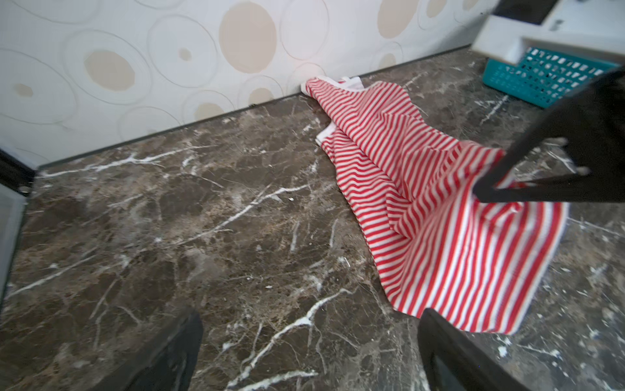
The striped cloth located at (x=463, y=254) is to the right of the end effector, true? Yep
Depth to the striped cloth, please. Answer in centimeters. 21.2 cm
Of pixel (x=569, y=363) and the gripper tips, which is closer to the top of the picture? The gripper tips
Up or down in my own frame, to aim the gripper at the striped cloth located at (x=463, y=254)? Down
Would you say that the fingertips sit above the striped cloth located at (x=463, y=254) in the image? Nope
